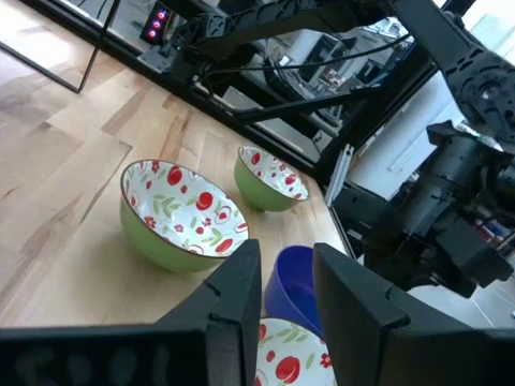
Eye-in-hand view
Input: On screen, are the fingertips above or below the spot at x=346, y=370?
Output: above
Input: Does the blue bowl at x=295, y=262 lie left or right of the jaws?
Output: right
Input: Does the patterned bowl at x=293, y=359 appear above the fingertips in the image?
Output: no
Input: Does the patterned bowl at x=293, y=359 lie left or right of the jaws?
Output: right
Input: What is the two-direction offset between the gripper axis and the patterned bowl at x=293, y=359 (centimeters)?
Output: 1 centimeter right, then 14 centimeters down
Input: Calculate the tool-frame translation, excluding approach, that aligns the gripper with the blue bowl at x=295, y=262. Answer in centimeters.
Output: 3 centimeters right / 13 centimeters down
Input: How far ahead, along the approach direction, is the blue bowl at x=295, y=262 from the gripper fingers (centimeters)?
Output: 23 centimeters
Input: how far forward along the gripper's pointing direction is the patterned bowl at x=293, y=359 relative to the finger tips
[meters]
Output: 0.10 meters
